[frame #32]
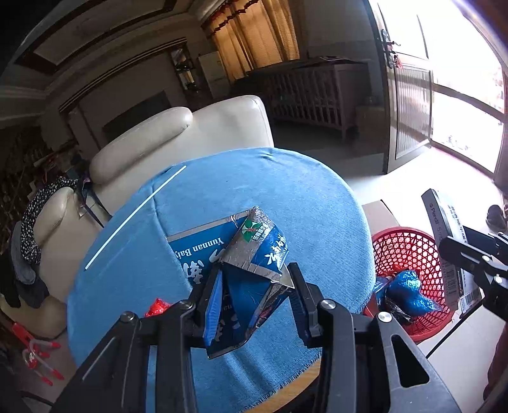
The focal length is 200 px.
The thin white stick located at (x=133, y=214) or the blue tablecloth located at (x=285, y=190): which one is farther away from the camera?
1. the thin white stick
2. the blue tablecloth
1
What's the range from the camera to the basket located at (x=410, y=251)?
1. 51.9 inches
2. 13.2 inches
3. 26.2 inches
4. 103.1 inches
2
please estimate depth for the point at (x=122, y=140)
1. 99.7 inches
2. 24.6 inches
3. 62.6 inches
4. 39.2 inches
2
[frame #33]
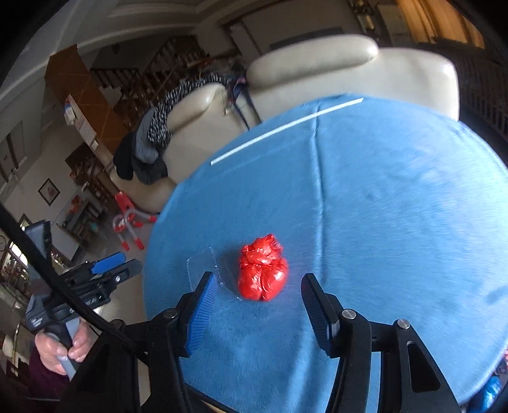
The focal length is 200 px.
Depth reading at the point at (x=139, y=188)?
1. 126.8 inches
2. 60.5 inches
2
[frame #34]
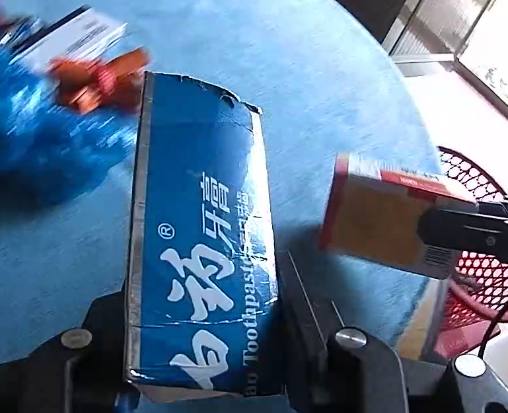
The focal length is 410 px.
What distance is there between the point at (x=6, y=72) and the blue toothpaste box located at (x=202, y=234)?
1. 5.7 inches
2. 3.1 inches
1
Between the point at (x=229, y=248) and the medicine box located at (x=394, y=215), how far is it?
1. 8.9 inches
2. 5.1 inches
2
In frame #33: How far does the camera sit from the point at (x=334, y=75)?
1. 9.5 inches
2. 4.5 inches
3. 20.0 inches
3
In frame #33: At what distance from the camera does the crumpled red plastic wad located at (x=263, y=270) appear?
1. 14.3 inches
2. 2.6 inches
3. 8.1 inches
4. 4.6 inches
3
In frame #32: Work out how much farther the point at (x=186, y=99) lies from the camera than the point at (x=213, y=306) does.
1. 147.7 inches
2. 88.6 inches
1
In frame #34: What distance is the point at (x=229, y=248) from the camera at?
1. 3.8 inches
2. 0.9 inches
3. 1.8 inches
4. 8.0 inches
1
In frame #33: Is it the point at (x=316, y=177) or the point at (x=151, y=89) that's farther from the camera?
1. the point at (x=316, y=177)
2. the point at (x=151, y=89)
2
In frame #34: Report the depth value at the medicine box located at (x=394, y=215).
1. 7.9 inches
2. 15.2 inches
1
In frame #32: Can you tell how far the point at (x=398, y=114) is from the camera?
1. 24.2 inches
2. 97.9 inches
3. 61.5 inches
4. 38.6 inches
4
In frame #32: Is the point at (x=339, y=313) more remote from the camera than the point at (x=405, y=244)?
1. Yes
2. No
2
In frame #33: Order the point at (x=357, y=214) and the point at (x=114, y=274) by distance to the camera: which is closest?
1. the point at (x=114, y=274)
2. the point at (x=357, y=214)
1
